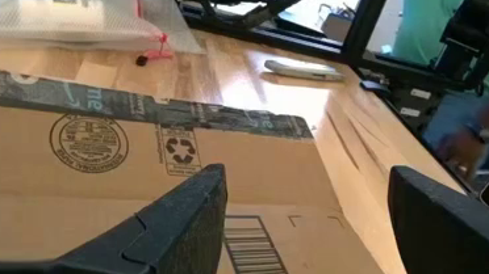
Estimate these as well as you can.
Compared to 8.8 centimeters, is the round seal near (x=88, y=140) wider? No.
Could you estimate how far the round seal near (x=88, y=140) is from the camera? About 0.294 meters.
